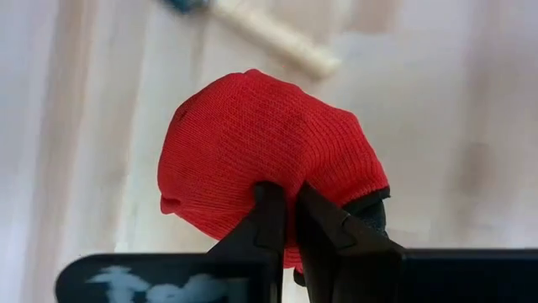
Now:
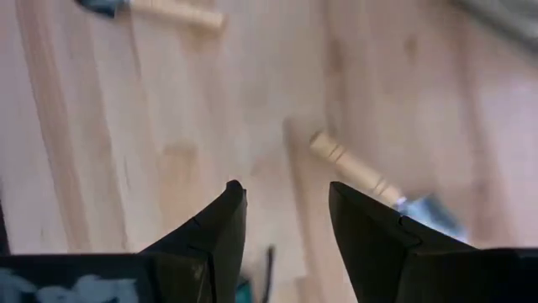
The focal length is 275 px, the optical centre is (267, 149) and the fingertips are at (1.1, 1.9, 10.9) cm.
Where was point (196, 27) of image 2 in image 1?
[291, 60]
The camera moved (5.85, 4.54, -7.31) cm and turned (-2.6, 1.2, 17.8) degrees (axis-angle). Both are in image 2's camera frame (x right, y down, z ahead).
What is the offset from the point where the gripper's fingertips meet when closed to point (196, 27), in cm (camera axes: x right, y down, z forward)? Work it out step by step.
Same point in image 1: (291, 60)
Lens distortion: small
Without the rotation = (291, 60) rotated by (2.6, -1.2, -17.8) degrees = (255, 44)
Disparity in x = 255 − 196 = 59 px
Pixels from centre = 255 − 267 = -12 px
Depth = (focal length × move right − pixels from centre × move ahead) ÷ disparity = (275 × 5.85 − (-12) × (-7.31)) ÷ 59 = (1608.75 − 87.72) ÷ 59 = 1521.03 ÷ 59 = 25.8 cm
Right of the camera = (x − centre x) × depth ÷ focal length = (196 − 267) × 25.8 ÷ 275 = -6.7 cm
Down from the camera = (y − centre y) × depth ÷ focal length = (27 − 149) × 25.8 ÷ 275 = -11.4 cm
From the fingertips = (right, down, depth) − fingertips = (-6.7, -11.4, 25.8) − (1.1, 1.9, 10.9) = (-7.8, -13.3, 14.9) cm
Is that point where the fingertips would close? no
